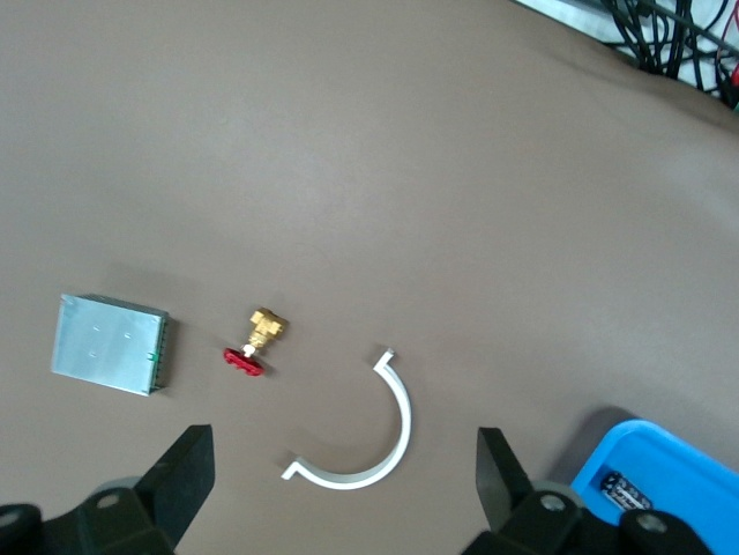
> the depth at the surface at [286, 83]? Tell me briefly.
53.4 cm or so.
> i need the depth for the surface at [80, 485]
Tell me briefly.
Roughly 58.6 cm.
> The surface at [582, 399] closer than the surface at [66, 414]? True or false?
True
> Report the depth value at the surface at [58, 194]. Tell me briefly.
The camera is 57.4 cm from the surface at [58, 194].
> For the log: distance between the surface at [437, 131] and the surface at [80, 485]? Tell me briefly.
Roughly 64.2 cm.
> Range to the surface at [437, 131]? Tell me briefly.
It's 51.6 cm away.
> Does the surface at [265, 175] lie beyond 35 cm of the camera? True or false?
True
